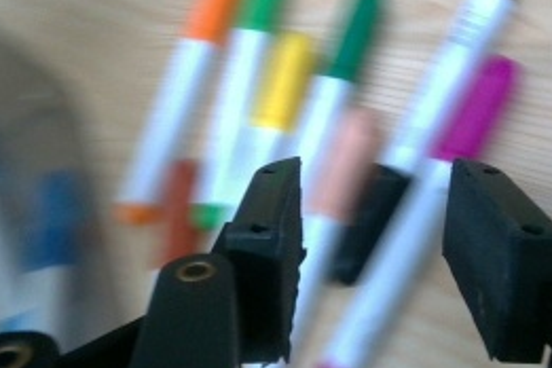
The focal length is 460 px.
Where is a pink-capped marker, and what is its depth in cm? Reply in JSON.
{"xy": [413, 235], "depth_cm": 16.2}
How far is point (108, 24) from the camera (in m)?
0.255
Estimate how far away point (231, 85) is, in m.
0.202
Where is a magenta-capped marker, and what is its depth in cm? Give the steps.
Pixel: (462, 142)
Edges: (453, 159), (507, 58)
Size in pixels = sqrt((507 - 453)^2 + (159 - 58)^2) = 115 px
Actual size ≈ 4.3 cm
Depth = focal length * actual size / size in pixels = 460 * 4.3 / 115 = 17.2 cm
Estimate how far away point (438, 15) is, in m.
0.197
